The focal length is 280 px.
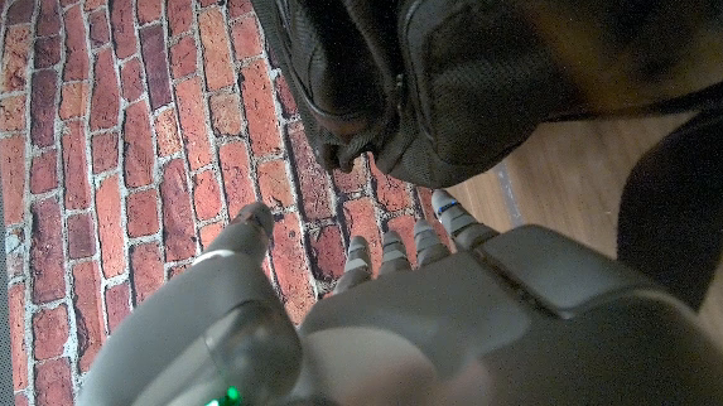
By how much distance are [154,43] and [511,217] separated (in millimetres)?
755

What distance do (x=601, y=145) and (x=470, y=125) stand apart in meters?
0.09

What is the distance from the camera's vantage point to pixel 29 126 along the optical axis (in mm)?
580

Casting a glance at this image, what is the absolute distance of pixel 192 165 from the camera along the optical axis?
0.54 meters

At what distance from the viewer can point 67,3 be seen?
653 mm

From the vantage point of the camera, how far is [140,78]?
58.9 cm

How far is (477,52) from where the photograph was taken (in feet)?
0.25

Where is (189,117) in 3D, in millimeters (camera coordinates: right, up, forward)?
(-349, 159, 557)

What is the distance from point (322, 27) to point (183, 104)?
600 mm

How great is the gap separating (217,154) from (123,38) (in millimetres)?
366

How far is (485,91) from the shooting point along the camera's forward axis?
8.8 centimetres

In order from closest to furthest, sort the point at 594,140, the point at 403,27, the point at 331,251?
the point at 403,27 → the point at 594,140 → the point at 331,251

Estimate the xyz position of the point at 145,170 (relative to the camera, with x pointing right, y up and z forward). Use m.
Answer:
(-0.439, 0.060, 0.553)

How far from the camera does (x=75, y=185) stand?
0.55m

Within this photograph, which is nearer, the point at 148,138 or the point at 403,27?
the point at 403,27

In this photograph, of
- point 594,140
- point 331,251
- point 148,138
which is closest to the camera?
point 594,140

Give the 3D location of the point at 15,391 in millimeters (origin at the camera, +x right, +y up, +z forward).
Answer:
(-635, -319, 486)

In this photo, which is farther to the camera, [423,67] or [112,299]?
[112,299]

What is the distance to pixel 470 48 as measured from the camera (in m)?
0.08

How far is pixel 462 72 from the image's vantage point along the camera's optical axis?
0.08m

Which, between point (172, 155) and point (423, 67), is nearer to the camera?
point (423, 67)

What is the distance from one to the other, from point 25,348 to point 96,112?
44.2cm

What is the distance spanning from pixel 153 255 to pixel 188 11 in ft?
1.59
